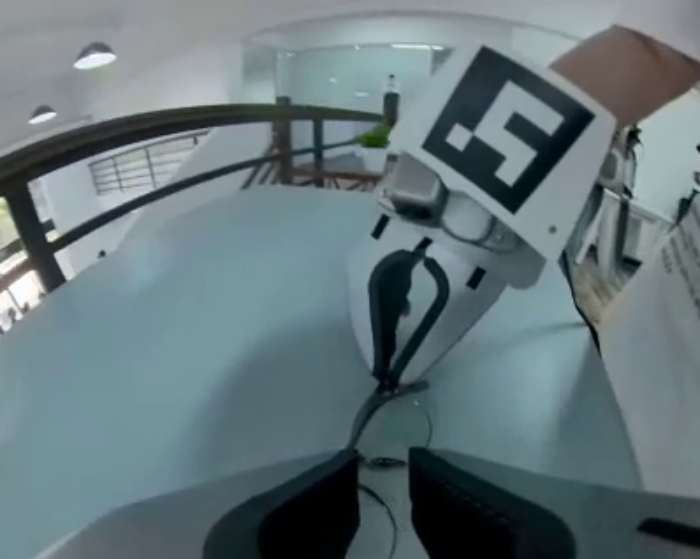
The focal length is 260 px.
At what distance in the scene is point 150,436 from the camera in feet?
0.528

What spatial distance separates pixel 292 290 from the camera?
32.2 cm

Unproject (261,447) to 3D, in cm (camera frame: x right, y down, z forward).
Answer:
(-6.5, 11.3, 15.8)

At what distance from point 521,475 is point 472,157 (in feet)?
0.623

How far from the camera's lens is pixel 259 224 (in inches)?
20.64

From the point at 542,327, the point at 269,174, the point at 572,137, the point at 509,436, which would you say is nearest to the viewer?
the point at 572,137

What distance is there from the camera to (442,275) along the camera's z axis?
14.9 centimetres

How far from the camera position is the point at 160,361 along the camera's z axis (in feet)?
0.748

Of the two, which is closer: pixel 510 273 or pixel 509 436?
pixel 510 273

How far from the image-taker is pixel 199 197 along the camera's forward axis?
261.6 cm

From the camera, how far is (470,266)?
140 mm

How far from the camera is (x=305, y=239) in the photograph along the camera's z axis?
451 millimetres

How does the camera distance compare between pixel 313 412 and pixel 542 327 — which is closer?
pixel 313 412

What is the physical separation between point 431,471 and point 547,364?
21.8 cm

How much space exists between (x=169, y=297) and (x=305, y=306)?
0.186 m

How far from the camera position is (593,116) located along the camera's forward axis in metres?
0.074

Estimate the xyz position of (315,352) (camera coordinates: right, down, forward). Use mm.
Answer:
(-32, 65, 234)

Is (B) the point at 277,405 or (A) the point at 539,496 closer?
(A) the point at 539,496

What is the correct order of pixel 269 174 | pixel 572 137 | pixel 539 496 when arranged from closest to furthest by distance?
1. pixel 572 137
2. pixel 539 496
3. pixel 269 174

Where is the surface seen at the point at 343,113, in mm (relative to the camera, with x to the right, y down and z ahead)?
(-64, -1138, 1722)

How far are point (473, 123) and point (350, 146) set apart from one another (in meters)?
1.909

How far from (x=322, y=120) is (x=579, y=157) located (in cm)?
170.8

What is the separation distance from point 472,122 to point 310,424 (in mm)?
203
